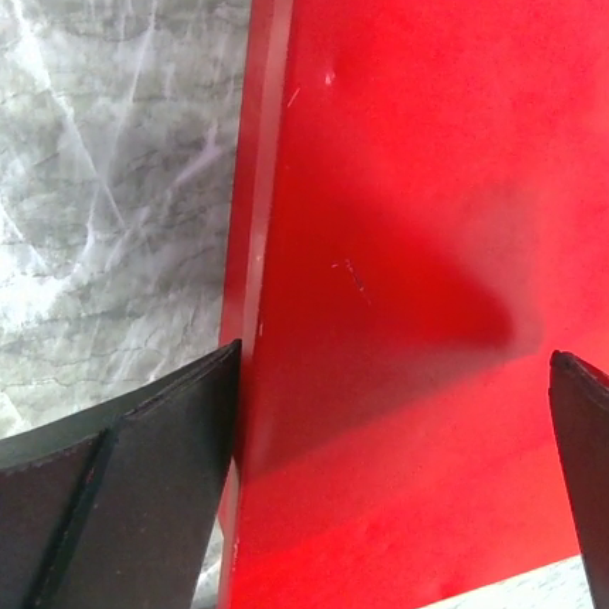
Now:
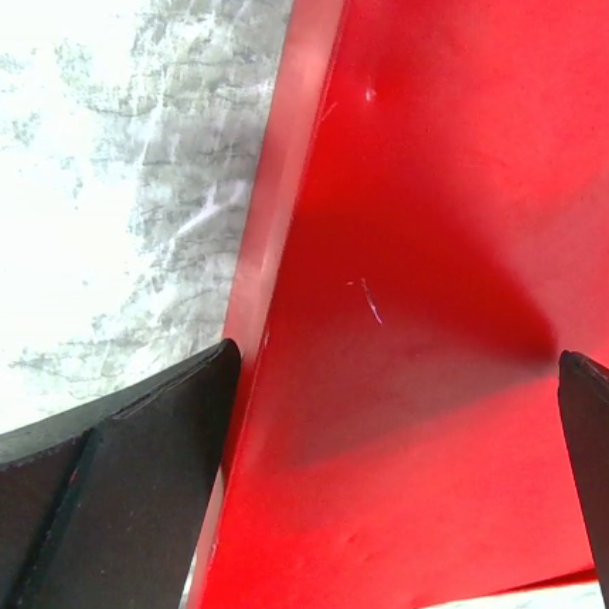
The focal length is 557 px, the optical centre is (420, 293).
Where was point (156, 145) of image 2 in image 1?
[148, 77]
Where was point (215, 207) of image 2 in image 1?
[217, 150]
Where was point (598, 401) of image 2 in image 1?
on the gripper
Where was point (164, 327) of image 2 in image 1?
[162, 294]
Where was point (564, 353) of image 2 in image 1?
moved
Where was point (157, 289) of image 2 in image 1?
[153, 249]
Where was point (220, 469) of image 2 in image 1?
moved
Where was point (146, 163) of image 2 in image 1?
[137, 99]
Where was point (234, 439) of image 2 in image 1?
moved
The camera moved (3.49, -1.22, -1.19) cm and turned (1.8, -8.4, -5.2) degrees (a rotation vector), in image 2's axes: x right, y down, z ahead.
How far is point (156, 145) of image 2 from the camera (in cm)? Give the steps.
Match in image 1: (148, 77)
Lens distortion: small
Corrected for the turn = (148, 77) rotated by (-1.8, 8.4, 5.2) degrees = (263, 89)
Parallax in x = 263 − 156 = 107 px
Pixels from centre = 263 − 420 = -157 px
Depth = (focal length × move right − pixels from centre × move ahead) / parallax = (557 × 3.49 − (-157) × (-1.19)) / 107 = (1943.93 − 186.83) / 107 = 1757.1 / 107 = 16.4 cm
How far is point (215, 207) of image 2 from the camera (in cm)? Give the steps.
Match in image 1: (217, 150)
Lens distortion: small
Corrected for the turn = (217, 150) rotated by (-1.8, 8.4, 5.2) degrees = (319, 160)
Parallax in x = 319 − 215 = 104 px
Pixels from centre = 319 − 420 = -101 px
Depth = (focal length × move right − pixels from centre × move ahead) / parallax = (557 × 3.49 − (-101) × (-1.19)) / 104 = (1943.93 − 120.19) / 104 = 1823.74 / 104 = 17.5 cm
